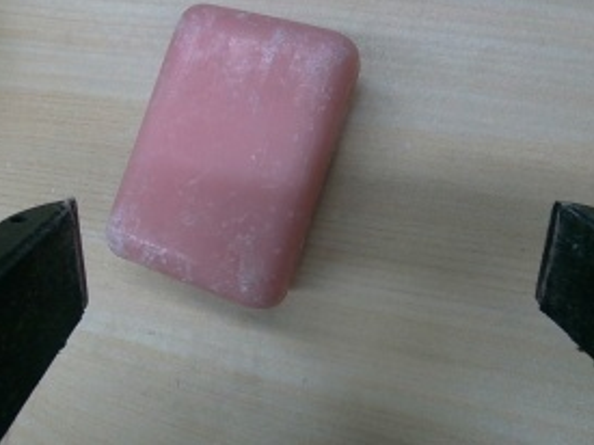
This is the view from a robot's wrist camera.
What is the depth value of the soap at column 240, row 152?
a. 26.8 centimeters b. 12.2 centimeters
b.
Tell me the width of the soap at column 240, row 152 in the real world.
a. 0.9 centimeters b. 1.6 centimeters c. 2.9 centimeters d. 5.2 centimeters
d.
